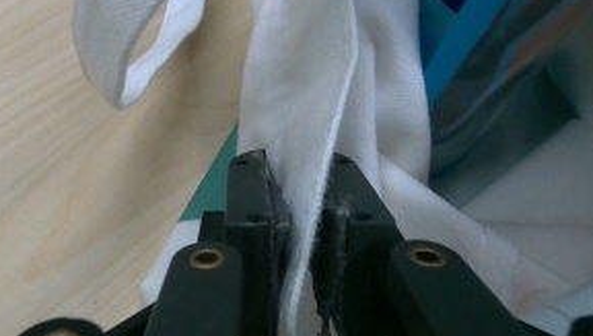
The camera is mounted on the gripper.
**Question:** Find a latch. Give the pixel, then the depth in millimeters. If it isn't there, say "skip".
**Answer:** skip

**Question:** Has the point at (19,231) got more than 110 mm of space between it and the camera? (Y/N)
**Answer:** Y

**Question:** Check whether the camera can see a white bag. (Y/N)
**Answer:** Y

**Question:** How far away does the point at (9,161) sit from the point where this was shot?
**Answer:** about 159 mm

